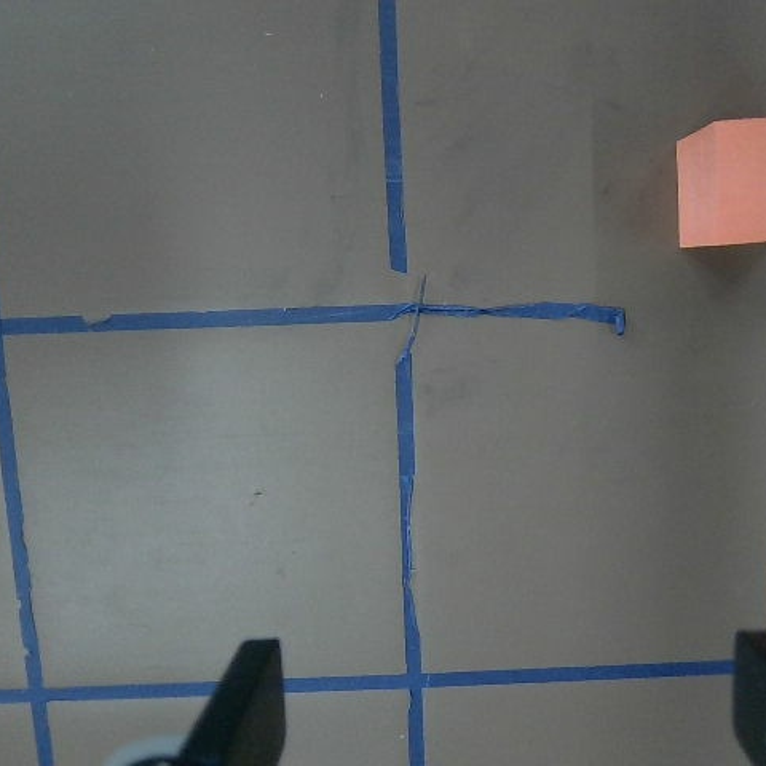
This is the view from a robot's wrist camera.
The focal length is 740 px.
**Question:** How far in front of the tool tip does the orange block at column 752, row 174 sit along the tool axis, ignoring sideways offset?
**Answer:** Approximately 235 mm.

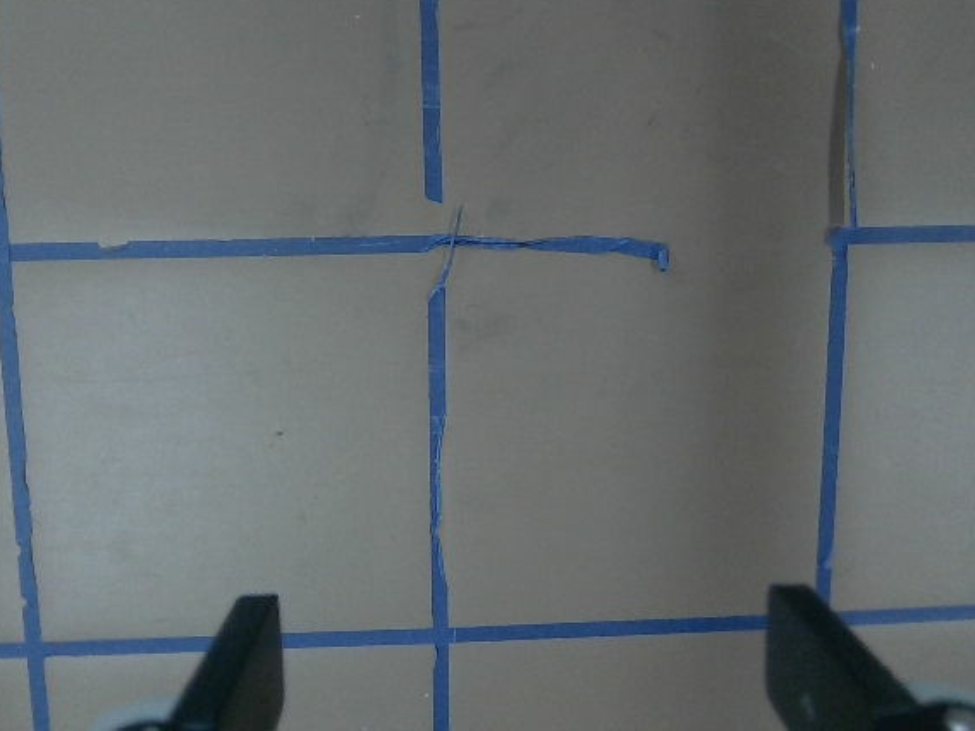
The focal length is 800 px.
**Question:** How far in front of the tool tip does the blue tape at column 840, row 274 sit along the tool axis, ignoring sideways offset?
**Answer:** Approximately 318 mm.

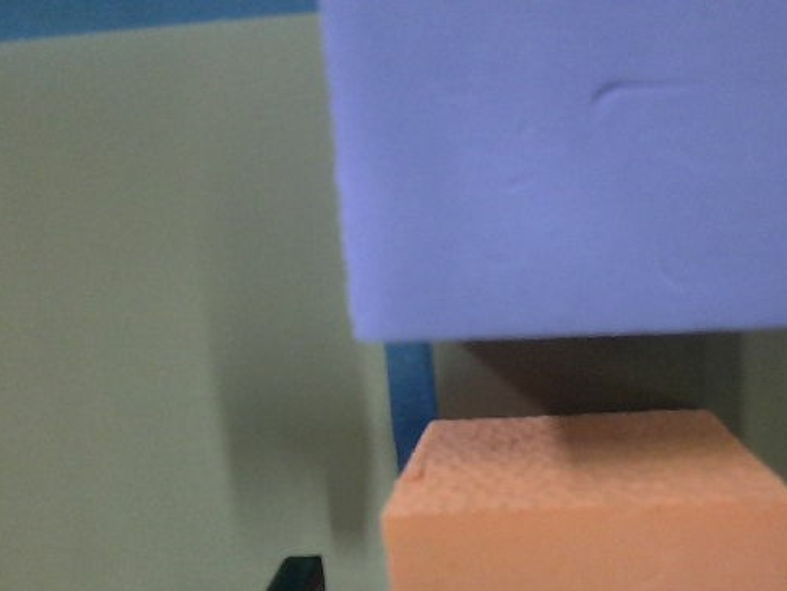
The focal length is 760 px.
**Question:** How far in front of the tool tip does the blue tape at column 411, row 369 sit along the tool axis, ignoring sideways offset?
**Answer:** Approximately 12 mm.

